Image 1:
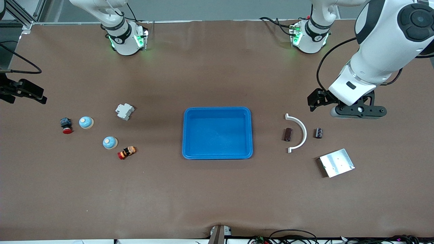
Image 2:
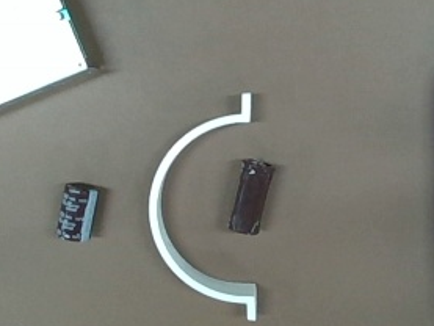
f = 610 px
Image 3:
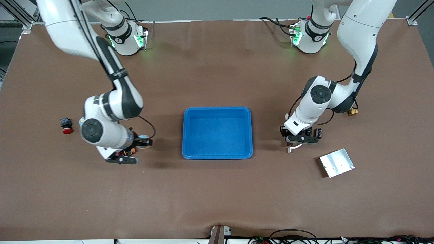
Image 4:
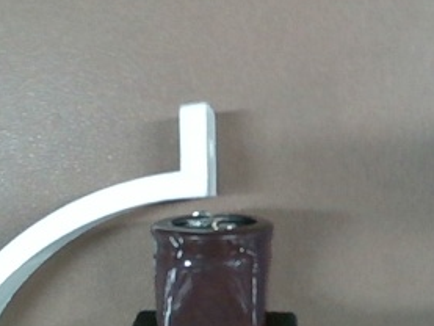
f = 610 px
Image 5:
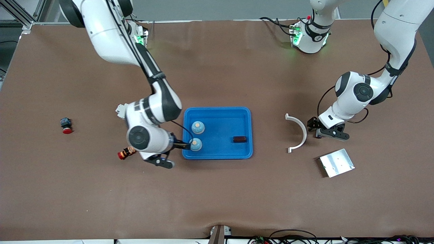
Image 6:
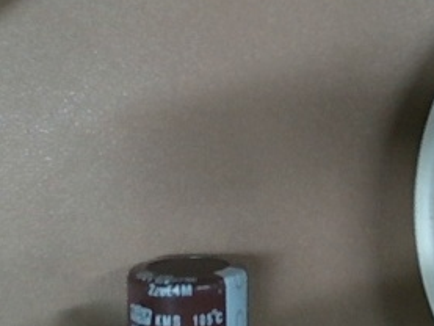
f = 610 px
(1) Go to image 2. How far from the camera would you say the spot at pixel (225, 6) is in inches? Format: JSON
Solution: {"result_in": 20.7}
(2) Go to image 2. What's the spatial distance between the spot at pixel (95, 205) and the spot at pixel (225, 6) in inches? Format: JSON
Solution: {"result_in": 8.2}
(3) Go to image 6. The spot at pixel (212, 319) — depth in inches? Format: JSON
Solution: {"result_in": 5.6}
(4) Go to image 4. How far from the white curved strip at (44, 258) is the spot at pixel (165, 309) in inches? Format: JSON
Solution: {"result_in": 2.1}
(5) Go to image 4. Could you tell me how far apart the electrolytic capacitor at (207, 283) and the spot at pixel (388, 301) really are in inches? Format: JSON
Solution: {"result_in": 2.8}
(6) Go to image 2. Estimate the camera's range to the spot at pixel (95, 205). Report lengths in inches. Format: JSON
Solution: {"result_in": 21.2}
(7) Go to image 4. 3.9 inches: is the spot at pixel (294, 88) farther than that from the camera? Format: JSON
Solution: {"result": true}
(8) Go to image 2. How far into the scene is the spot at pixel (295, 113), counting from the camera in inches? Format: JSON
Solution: {"result_in": 21.0}
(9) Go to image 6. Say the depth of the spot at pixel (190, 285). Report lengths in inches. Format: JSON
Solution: {"result_in": 5.5}
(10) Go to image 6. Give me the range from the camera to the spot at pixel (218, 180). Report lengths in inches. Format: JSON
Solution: {"result_in": 6.6}
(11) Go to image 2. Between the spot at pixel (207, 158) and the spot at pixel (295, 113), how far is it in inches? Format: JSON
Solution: {"result_in": 3.5}
